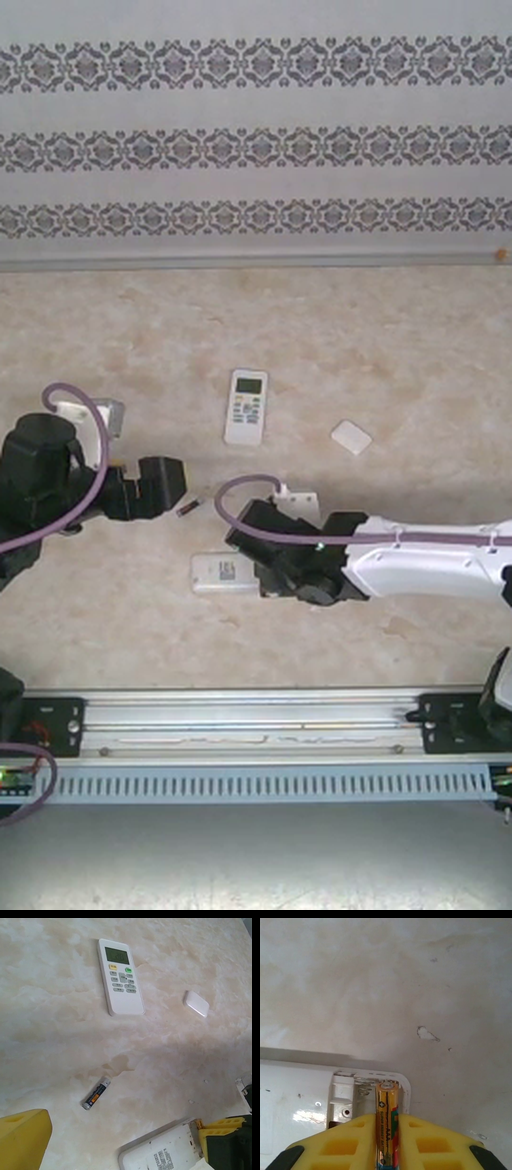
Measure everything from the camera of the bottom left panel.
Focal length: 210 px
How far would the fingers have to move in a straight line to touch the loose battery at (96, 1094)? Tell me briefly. It measures 0.165 m.
